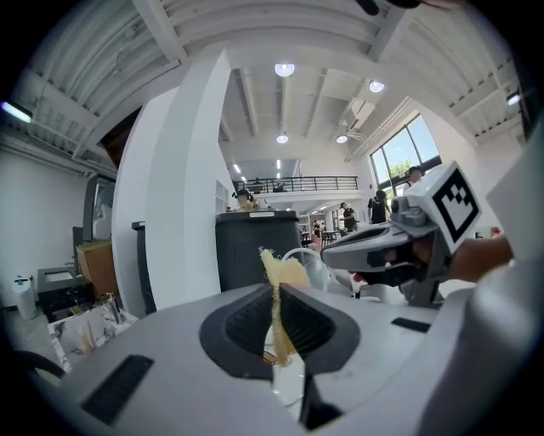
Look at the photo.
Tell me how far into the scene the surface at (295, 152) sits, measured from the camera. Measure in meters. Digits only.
5.66
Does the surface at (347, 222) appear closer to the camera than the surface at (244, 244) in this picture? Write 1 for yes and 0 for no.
0
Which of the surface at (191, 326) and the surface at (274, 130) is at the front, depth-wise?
surface at (191, 326)
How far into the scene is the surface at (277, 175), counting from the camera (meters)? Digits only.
6.22
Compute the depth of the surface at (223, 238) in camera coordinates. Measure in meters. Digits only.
0.68
